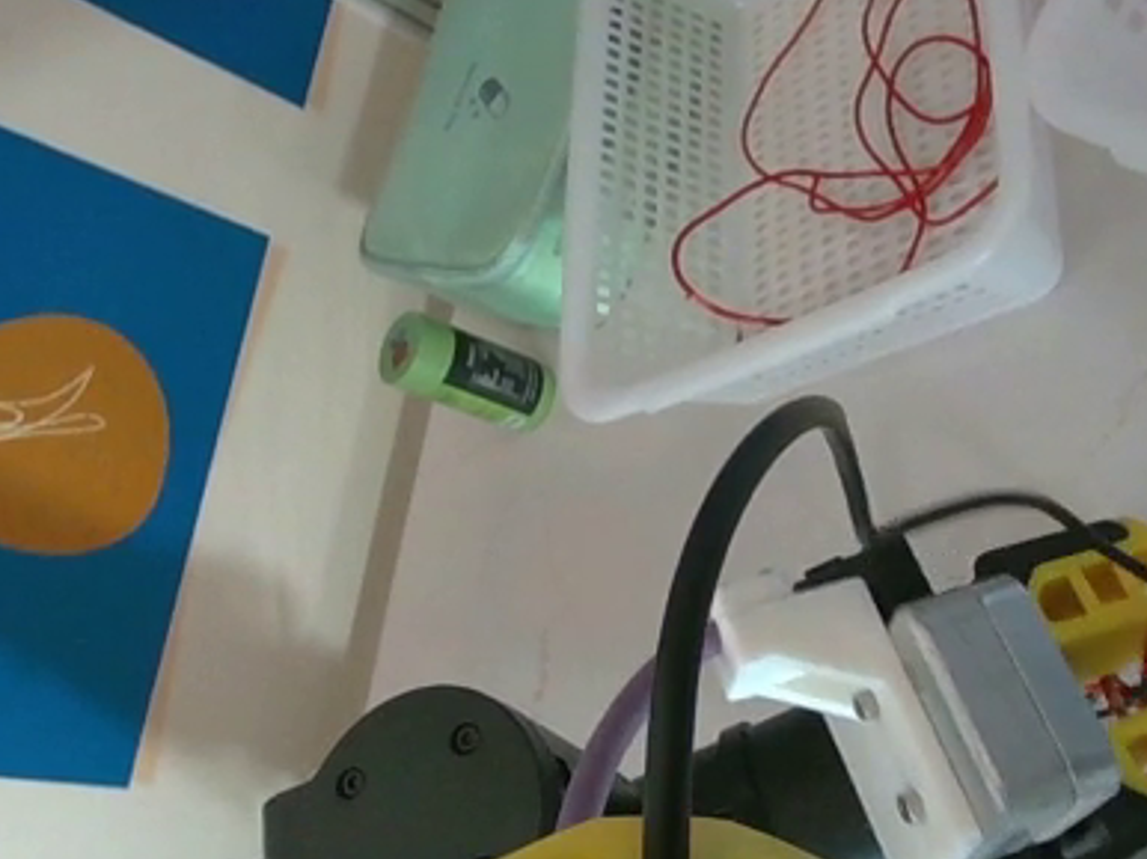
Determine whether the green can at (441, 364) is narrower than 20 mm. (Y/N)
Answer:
N
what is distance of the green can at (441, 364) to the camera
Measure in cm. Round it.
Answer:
around 72 cm
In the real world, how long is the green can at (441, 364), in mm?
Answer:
around 116 mm
